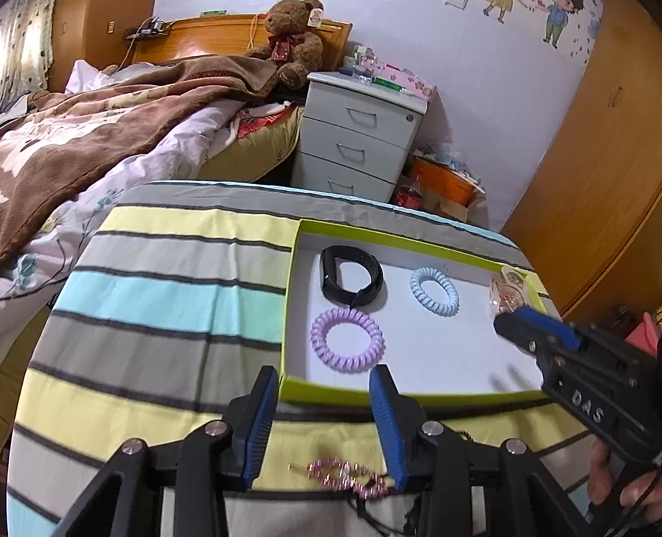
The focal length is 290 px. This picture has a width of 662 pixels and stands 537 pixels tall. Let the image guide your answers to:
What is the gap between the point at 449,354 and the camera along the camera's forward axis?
22.0 cm

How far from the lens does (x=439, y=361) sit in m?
0.213

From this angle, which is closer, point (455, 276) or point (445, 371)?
point (445, 371)

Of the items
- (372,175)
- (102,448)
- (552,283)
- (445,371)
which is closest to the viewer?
(102,448)

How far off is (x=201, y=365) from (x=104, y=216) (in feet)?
1.182

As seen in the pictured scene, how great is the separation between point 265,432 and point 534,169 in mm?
1552

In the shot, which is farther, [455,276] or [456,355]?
[455,276]

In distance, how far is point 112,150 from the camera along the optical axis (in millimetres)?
459

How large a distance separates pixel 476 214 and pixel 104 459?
1600 millimetres

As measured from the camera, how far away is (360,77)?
928 millimetres

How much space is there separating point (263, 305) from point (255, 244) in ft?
0.227

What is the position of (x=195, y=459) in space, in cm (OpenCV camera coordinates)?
(-3.6, 4.9, 5.7)

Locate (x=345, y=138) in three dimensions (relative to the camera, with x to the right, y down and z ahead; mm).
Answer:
(51, -450, 925)

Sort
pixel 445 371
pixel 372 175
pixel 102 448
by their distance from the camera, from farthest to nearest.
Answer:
1. pixel 372 175
2. pixel 445 371
3. pixel 102 448

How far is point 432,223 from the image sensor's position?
37.2 centimetres

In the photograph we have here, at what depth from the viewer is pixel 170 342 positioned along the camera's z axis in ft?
0.565

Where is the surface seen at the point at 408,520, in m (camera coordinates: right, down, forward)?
(0.049, 0.148, 0.118)

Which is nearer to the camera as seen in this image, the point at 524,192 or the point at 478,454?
the point at 478,454

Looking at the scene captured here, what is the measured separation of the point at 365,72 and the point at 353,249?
1000 mm

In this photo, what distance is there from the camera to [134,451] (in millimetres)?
55

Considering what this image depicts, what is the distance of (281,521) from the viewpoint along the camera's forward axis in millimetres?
111

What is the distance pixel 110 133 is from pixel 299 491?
0.860 m

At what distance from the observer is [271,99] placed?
91.8 centimetres
